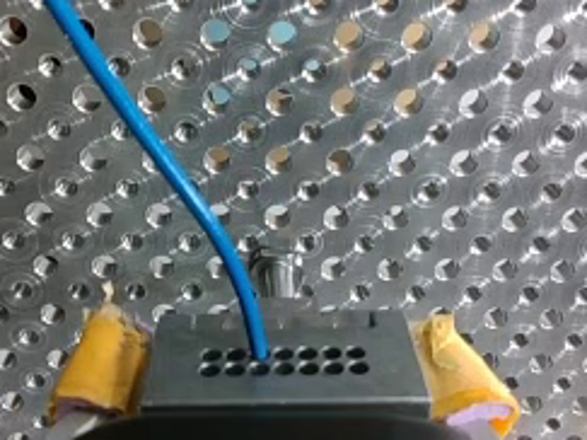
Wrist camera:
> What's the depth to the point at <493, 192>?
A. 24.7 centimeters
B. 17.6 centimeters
A
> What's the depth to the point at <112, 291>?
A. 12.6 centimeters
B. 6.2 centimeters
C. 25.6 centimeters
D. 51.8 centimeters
C
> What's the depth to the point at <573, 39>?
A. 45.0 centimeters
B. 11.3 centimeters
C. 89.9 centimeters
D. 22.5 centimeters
D
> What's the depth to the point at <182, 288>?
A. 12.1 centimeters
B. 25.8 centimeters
B
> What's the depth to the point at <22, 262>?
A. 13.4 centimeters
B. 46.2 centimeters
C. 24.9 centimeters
C
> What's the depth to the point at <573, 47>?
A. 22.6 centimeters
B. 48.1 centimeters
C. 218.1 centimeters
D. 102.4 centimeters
A
